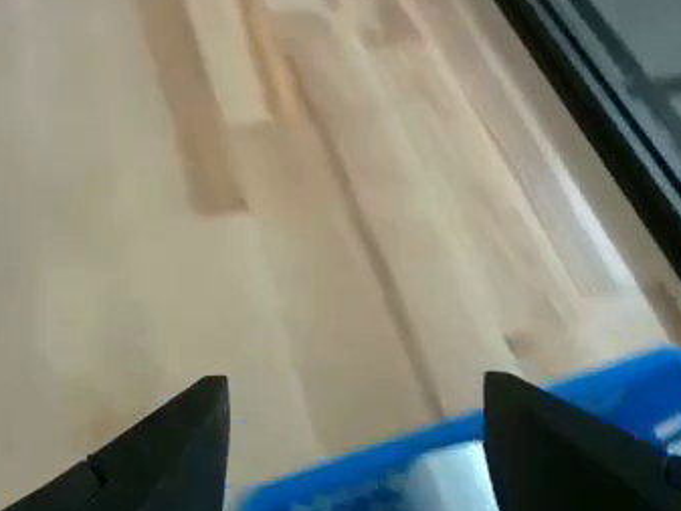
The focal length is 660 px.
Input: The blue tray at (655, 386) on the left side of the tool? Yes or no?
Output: No
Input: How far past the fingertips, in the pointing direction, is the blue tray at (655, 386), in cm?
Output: About 9.0cm
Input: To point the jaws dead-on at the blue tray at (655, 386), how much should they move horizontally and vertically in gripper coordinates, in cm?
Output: Right: 10.0cm / down: 4.5cm
